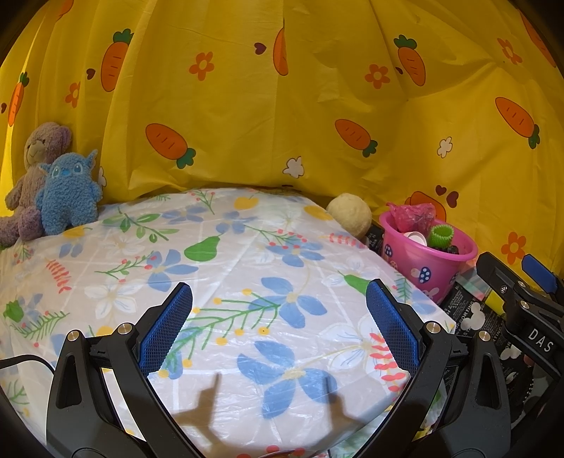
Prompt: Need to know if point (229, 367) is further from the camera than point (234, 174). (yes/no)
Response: no

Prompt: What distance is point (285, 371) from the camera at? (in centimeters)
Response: 18.5 cm

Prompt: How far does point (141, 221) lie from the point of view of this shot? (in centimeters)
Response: 41.6 cm

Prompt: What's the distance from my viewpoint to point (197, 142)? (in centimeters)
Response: 52.0 cm

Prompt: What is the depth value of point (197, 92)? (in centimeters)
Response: 44.9 cm

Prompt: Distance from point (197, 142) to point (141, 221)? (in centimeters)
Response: 25.6 cm

